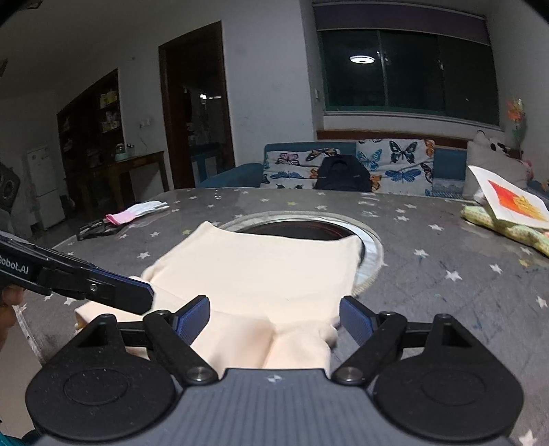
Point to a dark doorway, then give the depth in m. x=196, y=106, 3.45 m
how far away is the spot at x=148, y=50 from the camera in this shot 2.13 m from the camera.
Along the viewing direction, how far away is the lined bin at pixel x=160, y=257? I don't see any lined bin in this image.
